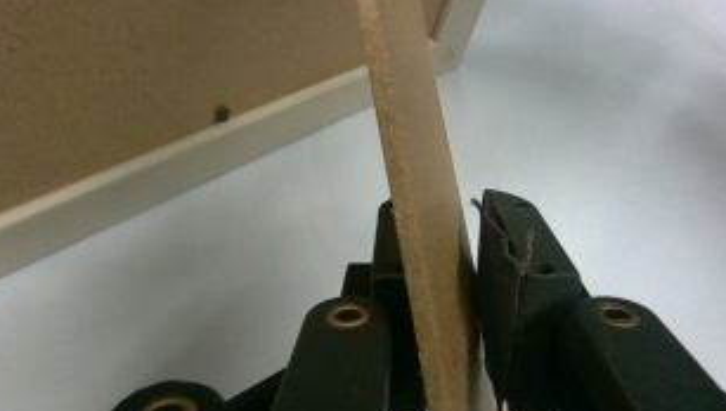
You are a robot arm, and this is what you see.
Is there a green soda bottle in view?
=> No, there is no green soda bottle in view.
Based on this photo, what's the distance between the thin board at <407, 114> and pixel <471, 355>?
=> Approximately 0.040 metres.
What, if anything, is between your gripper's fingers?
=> A thin brown board is between my gripper's fingers.
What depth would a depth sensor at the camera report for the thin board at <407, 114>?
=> Looks like 0.079 metres.
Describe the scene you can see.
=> My dark gripper is at the bottom of the view, with a thin brown board between its fingers. Behind it, at the upper left, is a larger brown panel with a pale raised edge. Both are seen against a plain, light-colored surface.
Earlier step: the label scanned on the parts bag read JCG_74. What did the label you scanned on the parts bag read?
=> The label on the parts bag read JCG_74.
